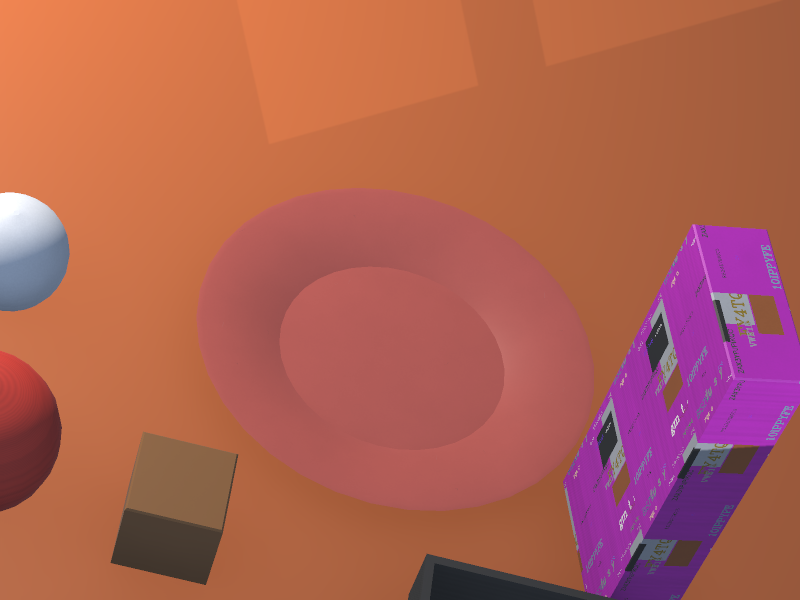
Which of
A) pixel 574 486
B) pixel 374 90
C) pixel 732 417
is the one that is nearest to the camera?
pixel 732 417

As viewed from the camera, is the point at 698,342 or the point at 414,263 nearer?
the point at 698,342

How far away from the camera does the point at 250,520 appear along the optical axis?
109.3 cm

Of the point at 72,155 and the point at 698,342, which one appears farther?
the point at 72,155

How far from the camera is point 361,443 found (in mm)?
1131

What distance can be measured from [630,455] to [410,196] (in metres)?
0.228

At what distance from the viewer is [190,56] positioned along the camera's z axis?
1278mm

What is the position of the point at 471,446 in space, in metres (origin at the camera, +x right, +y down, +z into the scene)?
(0.035, 0.071, 1.144)

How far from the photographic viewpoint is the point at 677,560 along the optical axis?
106.1 cm

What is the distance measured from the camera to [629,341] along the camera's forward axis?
122.2 cm

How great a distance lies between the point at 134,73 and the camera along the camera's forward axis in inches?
49.60

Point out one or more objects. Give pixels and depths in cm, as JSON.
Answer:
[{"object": "cube", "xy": [175, 508], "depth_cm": 103.4}]

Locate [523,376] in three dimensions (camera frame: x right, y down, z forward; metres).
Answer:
(0.062, 0.038, 1.179)

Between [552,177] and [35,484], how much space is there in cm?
37.9

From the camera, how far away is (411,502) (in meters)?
1.103

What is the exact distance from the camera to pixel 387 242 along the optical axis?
1.213m

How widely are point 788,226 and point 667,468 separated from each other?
323 millimetres

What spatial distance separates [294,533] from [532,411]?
0.470ft
